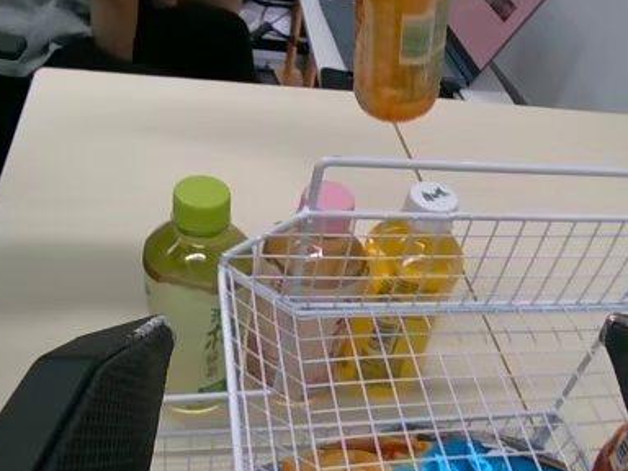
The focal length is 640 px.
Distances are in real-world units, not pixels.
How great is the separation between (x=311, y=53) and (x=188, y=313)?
34.53 inches

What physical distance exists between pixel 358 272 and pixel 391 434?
99 millimetres

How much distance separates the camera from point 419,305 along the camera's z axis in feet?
0.949

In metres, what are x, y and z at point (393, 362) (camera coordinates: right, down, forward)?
(0.051, 0.081, 0.402)

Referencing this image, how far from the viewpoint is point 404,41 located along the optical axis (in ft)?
1.304

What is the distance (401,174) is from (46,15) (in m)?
0.690

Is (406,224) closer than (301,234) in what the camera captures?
No

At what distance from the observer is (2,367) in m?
0.401

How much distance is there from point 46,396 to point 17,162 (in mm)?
548

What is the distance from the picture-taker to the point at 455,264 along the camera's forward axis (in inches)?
14.65

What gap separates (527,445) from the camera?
0.988ft

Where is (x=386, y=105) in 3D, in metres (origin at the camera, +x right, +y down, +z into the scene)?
(0.049, -0.086, 0.430)

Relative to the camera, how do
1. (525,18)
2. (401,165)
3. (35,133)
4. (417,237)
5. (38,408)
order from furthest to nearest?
(525,18)
(35,133)
(417,237)
(401,165)
(38,408)

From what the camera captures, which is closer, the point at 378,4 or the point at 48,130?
the point at 378,4

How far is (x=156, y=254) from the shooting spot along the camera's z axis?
0.335 metres

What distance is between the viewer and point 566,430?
0.367 meters

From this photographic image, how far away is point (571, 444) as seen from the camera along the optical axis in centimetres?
38.0

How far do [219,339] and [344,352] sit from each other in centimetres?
7.9

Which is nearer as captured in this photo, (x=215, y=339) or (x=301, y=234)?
(x=301, y=234)

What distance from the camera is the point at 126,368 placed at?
0.265ft

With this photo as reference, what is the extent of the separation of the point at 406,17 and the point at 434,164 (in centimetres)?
17.7

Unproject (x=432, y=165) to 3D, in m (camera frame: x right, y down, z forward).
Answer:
(0.045, -0.026, 0.242)

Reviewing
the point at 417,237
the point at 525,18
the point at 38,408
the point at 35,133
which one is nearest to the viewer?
the point at 38,408
